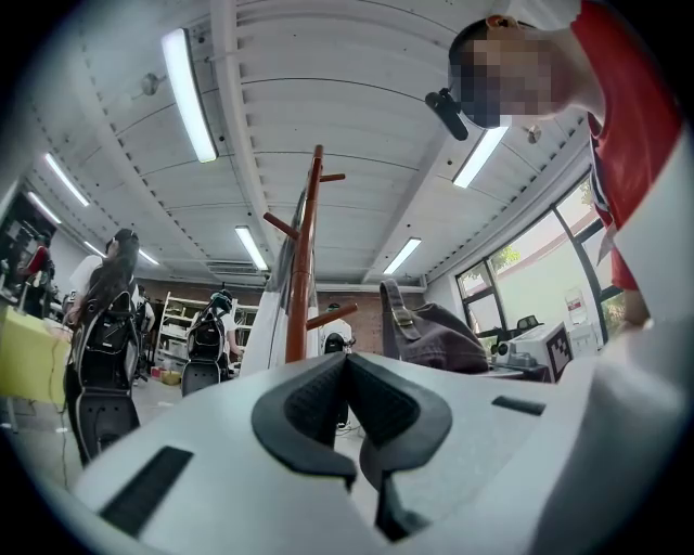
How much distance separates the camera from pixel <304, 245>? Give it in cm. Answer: It's roughly 32.4 centimetres from the lens.
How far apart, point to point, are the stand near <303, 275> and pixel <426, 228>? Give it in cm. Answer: Straight line: 294.4 centimetres.
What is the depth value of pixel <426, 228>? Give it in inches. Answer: I'd say 105.7 inches.
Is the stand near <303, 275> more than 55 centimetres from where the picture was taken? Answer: No.
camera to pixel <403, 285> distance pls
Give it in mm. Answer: Its depth is about 4462 millimetres.
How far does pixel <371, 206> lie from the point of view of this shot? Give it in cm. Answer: The depth is 224.9 centimetres.
